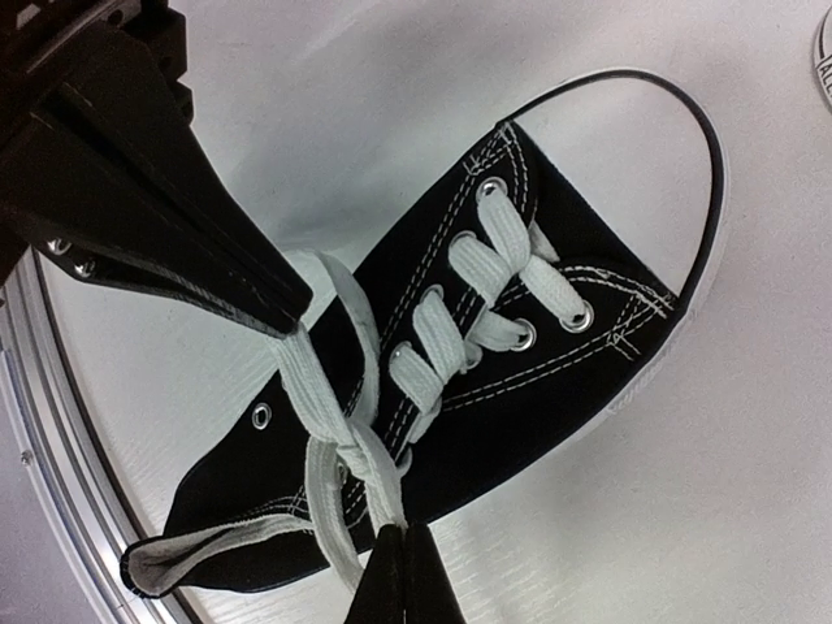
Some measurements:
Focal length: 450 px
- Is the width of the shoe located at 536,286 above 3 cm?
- yes
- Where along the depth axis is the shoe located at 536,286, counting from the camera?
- ~11.1 cm
